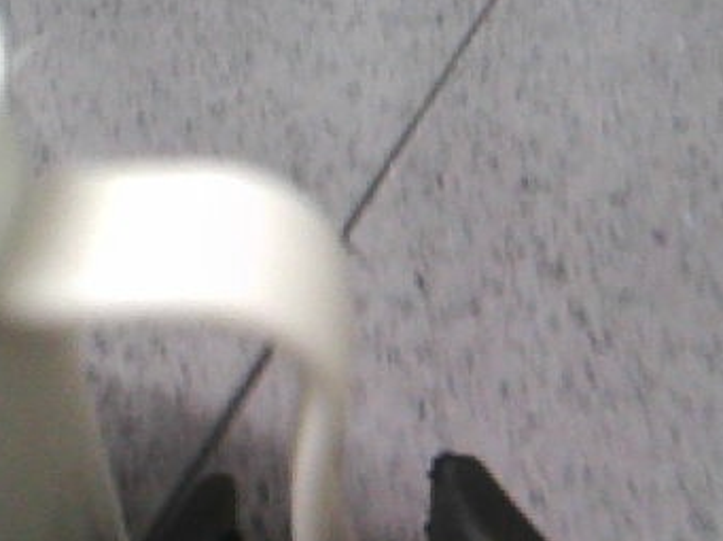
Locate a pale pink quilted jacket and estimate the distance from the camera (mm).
Not in view

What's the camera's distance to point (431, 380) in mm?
170mm

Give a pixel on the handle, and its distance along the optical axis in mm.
(289, 329), 66mm

